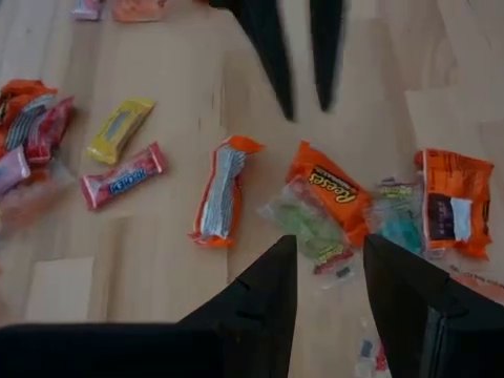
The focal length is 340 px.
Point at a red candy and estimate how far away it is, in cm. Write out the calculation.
Pixel: (102, 187)
Edge pixels: (84, 195), (164, 157)
Size in the image = sqrt((164 - 84)^2 + (195 - 157)^2) = 89 px
Physical size ≈ 6.2 cm
Depth = focal length * physical size / size in the image = 340 * 6.2 / 89 = 23.7 cm
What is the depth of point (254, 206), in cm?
23.6
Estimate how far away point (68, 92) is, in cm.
28.1
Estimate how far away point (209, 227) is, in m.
0.21
